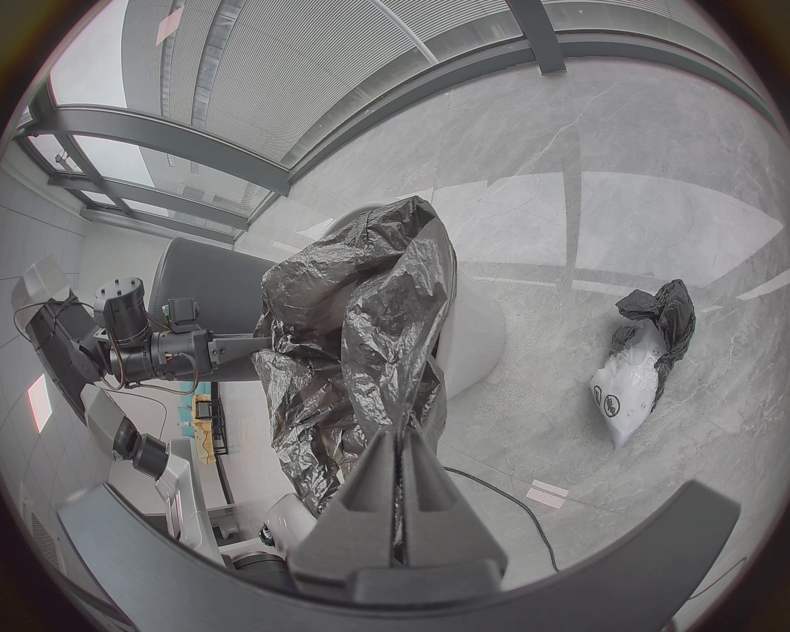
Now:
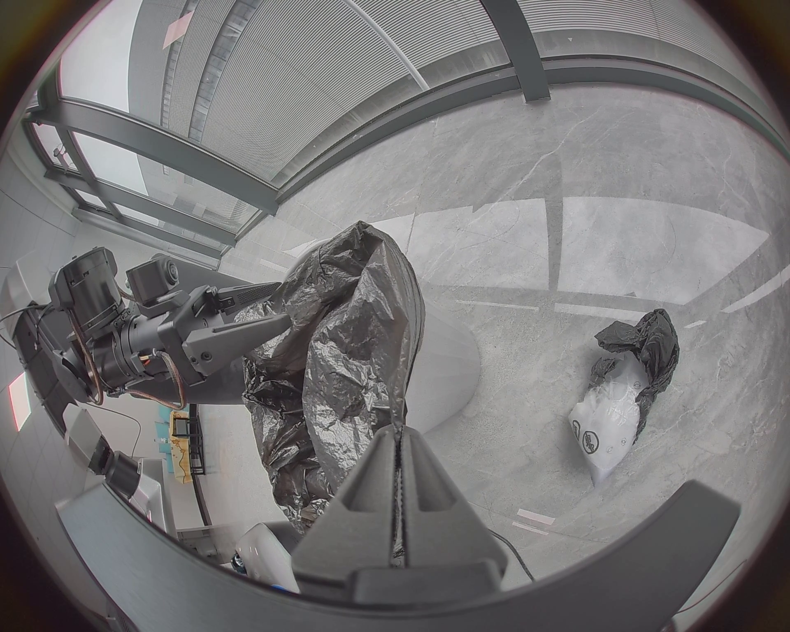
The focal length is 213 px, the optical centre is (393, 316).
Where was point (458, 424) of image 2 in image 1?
[482, 390]
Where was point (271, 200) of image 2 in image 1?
[283, 181]
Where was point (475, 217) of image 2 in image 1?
[496, 189]
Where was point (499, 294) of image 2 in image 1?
[522, 264]
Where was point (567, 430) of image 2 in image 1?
[588, 397]
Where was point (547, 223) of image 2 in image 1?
[567, 194]
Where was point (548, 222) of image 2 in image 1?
[568, 193]
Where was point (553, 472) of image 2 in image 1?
[574, 438]
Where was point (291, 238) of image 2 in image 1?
[306, 217]
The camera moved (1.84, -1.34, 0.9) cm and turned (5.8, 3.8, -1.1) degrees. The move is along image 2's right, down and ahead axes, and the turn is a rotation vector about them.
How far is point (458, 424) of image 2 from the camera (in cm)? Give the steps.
In image 1: (482, 390)
Lens distortion: too large to triangulate
Estimated depth ≈ 30.5 cm
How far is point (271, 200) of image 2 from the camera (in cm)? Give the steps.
In image 1: (283, 181)
Lens distortion: too large to triangulate
Estimated depth ≈ 117.3 cm
